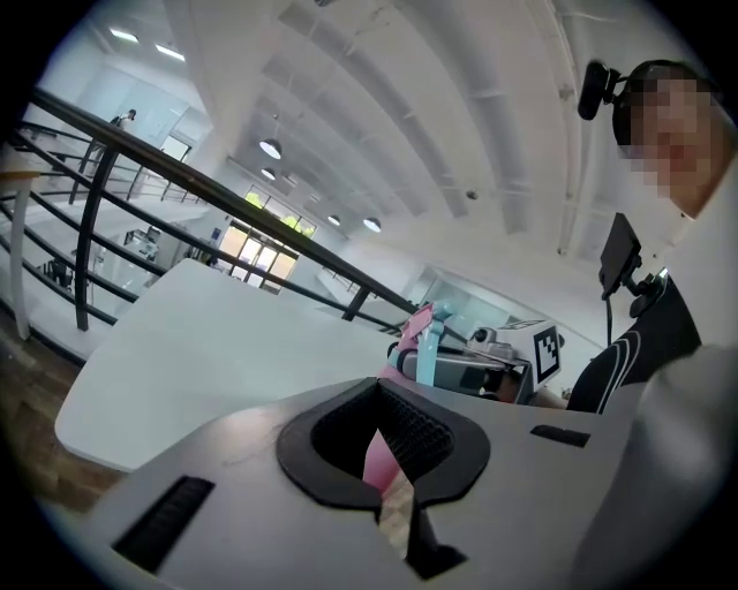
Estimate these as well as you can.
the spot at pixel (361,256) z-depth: 6425 mm
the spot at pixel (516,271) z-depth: 3182 mm
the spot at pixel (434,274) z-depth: 5688 mm
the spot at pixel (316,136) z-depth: 3448 mm
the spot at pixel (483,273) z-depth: 3649 mm
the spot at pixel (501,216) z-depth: 3162 mm
